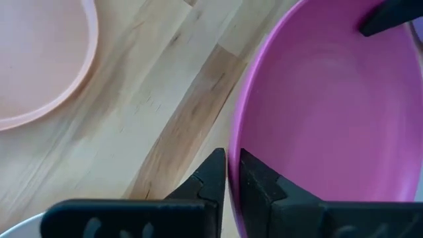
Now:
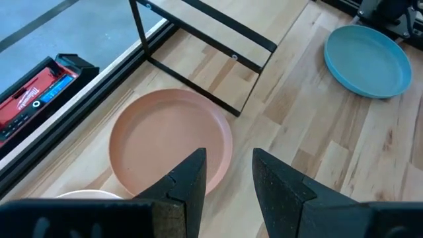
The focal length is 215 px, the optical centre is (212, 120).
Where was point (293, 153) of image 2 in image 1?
[208, 51]
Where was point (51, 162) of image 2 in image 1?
out of view
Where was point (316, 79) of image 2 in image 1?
out of view
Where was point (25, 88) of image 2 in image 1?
out of view
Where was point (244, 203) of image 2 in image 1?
[124, 122]
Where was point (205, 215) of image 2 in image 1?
[60, 142]
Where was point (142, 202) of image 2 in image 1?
on the gripper
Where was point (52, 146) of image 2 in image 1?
out of view
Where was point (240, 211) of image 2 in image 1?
[118, 134]
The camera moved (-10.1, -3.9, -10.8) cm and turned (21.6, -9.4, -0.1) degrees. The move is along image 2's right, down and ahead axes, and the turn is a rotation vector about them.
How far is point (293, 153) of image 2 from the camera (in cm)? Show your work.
In image 1: (208, 51)
Lens distortion: small
With the camera's turn undone = (208, 51) rotated by (-21.6, 9.4, 0.1) degrees = (243, 134)
Disparity in x = 243 − 293 = -50 px
Pixels from centre = 243 − 212 = 31 px
Depth = (focal length × move right − pixels from centre × move ahead) ÷ disparity = (215 × (-10.1) − 31 × (-10.8)) ÷ (-50) = (-2171.5 − (-334.8)) ÷ (-50) = -1836.7 ÷ (-50) = 36.7 cm
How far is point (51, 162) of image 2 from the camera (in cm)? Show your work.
In image 1: out of view, so can't triangulate
Depth by eye ≈ 31.3 cm
